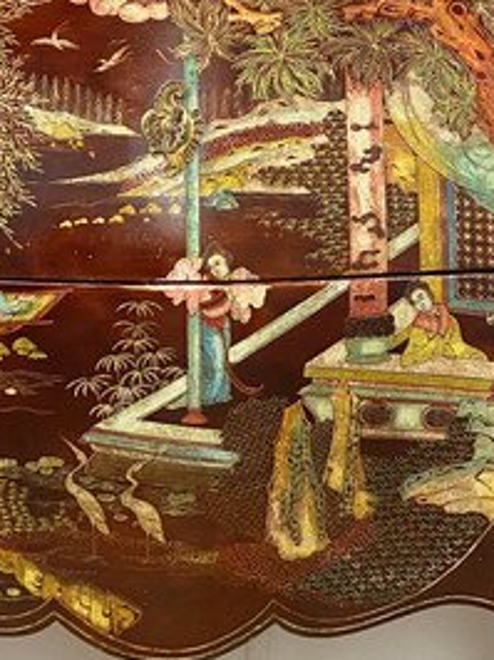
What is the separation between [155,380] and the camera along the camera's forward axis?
1.53 metres

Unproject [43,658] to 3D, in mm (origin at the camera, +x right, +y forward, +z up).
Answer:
(-188, 2129, -304)

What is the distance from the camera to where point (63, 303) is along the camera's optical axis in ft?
4.99

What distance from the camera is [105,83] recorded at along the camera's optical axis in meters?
1.50

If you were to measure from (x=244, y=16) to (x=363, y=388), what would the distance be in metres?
0.26

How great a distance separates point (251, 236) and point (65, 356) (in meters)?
0.15

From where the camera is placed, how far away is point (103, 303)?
152 cm

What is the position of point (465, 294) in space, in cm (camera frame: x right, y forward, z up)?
(15, 155, 2)

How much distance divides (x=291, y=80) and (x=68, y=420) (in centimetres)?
27

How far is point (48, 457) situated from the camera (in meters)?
1.56

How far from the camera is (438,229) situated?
1532 millimetres

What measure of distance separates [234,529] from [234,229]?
8.4 inches

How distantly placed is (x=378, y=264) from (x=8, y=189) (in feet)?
0.82

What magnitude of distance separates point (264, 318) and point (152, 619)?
25 cm

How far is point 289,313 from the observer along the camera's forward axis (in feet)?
5.02

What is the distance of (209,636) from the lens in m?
1.63

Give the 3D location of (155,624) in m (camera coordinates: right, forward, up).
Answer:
(-0.06, 1.63, -0.21)

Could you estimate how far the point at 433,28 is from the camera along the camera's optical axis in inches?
59.8
